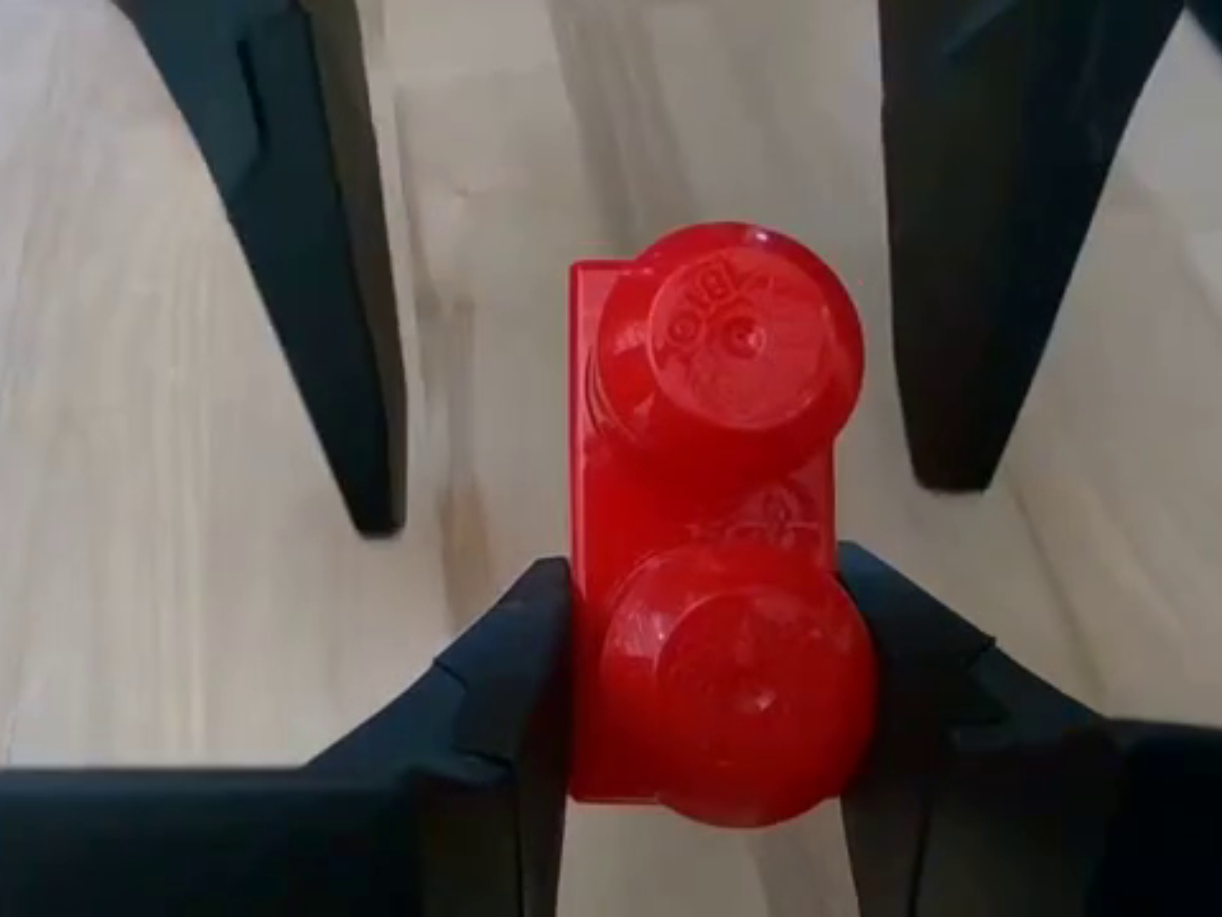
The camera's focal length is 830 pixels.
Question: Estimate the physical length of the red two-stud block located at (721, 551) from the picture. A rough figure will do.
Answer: 5 centimetres.

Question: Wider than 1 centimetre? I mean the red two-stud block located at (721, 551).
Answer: Yes.

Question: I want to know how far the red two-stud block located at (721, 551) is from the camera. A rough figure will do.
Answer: 7 centimetres.

